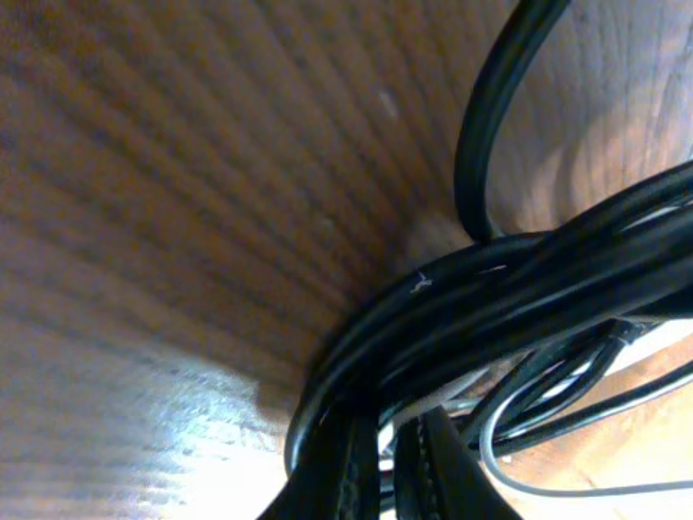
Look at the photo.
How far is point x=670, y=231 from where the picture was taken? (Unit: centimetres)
7.0cm.

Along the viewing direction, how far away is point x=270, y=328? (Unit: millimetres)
75mm.

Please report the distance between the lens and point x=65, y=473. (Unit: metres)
0.070m.

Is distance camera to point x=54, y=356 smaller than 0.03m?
No.

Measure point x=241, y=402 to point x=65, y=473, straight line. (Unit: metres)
0.026m.

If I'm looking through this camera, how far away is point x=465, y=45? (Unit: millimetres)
60mm.

